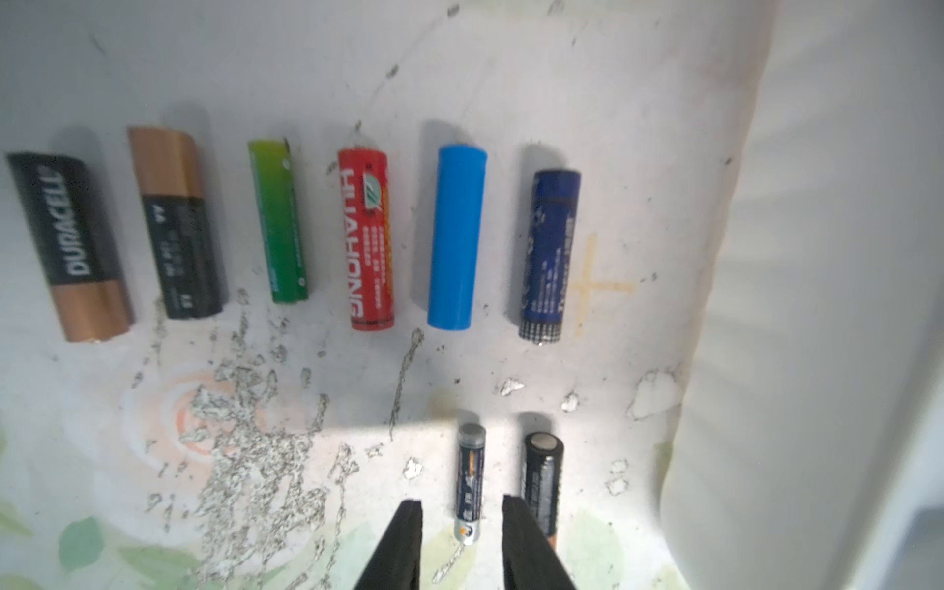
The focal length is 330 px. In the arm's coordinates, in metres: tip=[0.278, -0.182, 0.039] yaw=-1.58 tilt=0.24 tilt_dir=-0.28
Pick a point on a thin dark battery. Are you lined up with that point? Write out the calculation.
Thin dark battery: at (470, 433)
Where the gripper would land: (459, 451)
Offset right in the image ≈ 0.004 m
Offset up in the image ≈ 0.005 m
Image right, in the arm's axes = (cos(yaw), sin(yaw)) = (cos(-1.58), sin(-1.58)) = (-0.009, -1.000)
Image up, in the arm's axes = (-sin(yaw), cos(yaw)) = (1.000, -0.009)
Move = offset right × image right + offset up × image up = 0.004 × (-0.009, -1.000) + 0.005 × (1.000, -0.009) = (0.005, -0.004) m
New position = tip + move = (0.278, -0.182) + (0.005, -0.004) = (0.283, -0.186) m
Length of the move = √(0.005² + (-0.004)²) = 0.006 m
Lined up (within 0.02 m)? 0.006 < 0.02, so yes
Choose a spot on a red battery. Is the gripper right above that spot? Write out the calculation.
Red battery: at (362, 164)
Where the gripper would land: (459, 451)
Offset right in the image ≈ -0.026 m
Offset up in the image ≈ 0.087 m
Image right, in the arm's axes = (cos(yaw), sin(yaw)) = (cos(-1.58), sin(-1.58)) = (-0.009, -1.000)
Image up, in the arm's axes = (-sin(yaw), cos(yaw)) = (1.000, -0.009)
Move = offset right × image right + offset up × image up = -0.026 × (-0.009, -1.000) + 0.087 × (1.000, -0.009) = (0.087, 0.025) m
New position = tip + move = (0.278, -0.182) + (0.087, 0.025) = (0.365, -0.157) m
Length of the move = √(0.087² + 0.025²) = 0.091 m
Lined up (within 0.02 m)? 0.091 ≥ 0.02, so no
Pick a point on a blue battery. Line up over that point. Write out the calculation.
Blue battery: at (555, 189)
Where the gripper would land: (459, 451)
Offset right in the image ≈ 0.026 m
Offset up in the image ≈ 0.080 m
Image right, in the arm's axes = (cos(yaw), sin(yaw)) = (cos(-1.58), sin(-1.58)) = (-0.009, -1.000)
Image up, in the arm's axes = (-sin(yaw), cos(yaw)) = (1.000, -0.009)
Move = offset right × image right + offset up × image up = 0.026 × (-0.009, -1.000) + 0.080 × (1.000, -0.009) = (0.080, -0.027) m
New position = tip + move = (0.278, -0.182) + (0.080, -0.027) = (0.358, -0.209) m
Length of the move = √(0.080² + (-0.027)²) = 0.084 m
Lined up before the move (within 0.02 m)? 0.084 ≥ 0.02, so no
